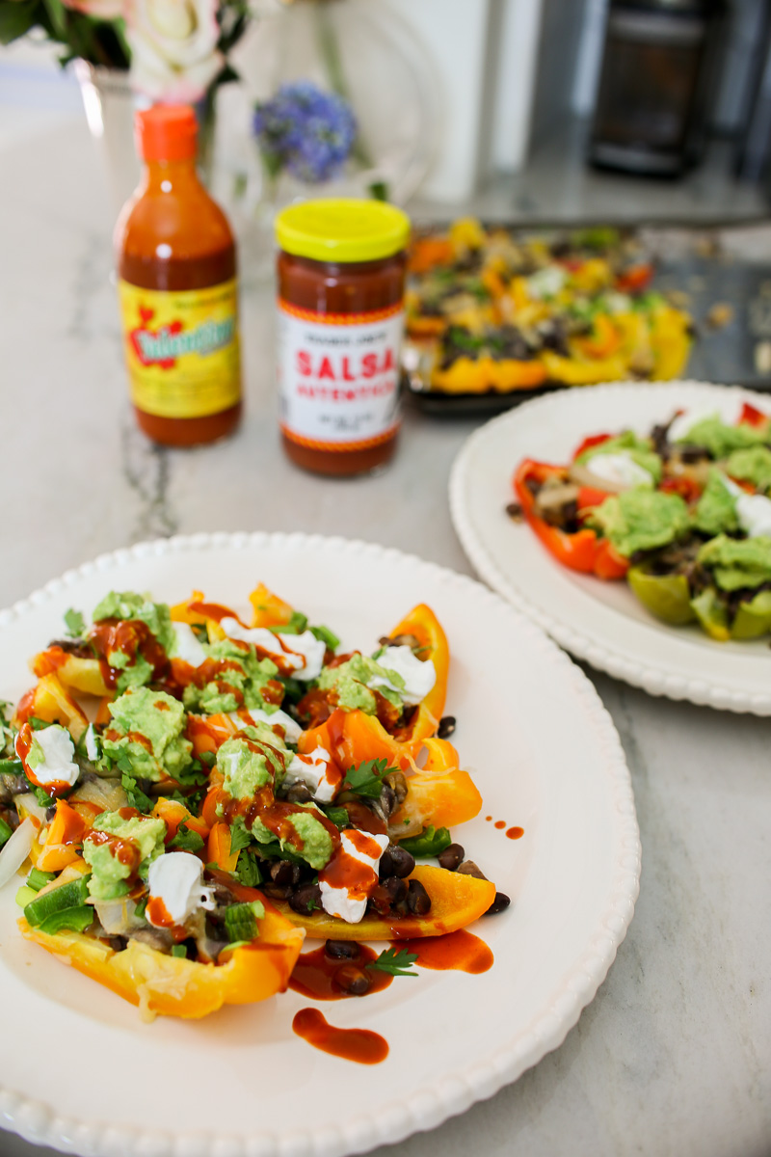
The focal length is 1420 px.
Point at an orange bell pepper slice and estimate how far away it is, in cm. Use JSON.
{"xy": [180, 974], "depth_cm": 50.1}
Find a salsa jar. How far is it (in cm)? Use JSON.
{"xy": [341, 332], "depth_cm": 71.8}
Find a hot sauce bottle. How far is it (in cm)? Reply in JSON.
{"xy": [178, 290], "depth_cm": 72.5}
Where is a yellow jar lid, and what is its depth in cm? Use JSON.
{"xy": [342, 230], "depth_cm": 72.1}
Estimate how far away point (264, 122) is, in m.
0.917
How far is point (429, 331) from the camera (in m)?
0.868
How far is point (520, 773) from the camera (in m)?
0.588
